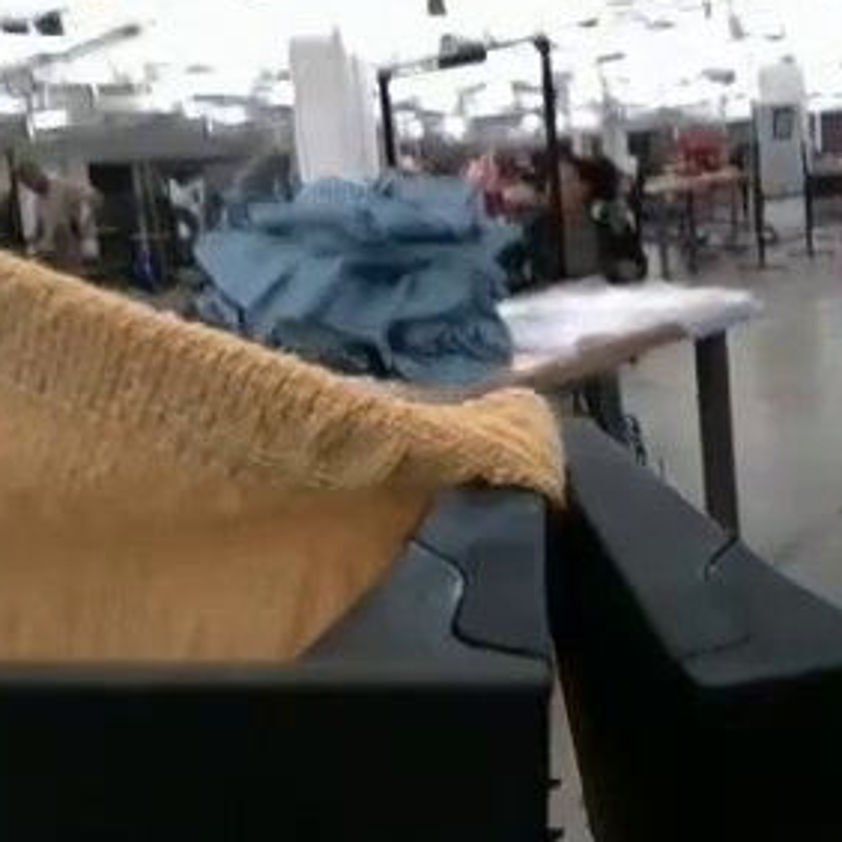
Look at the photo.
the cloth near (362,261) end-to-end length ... 0.55 m
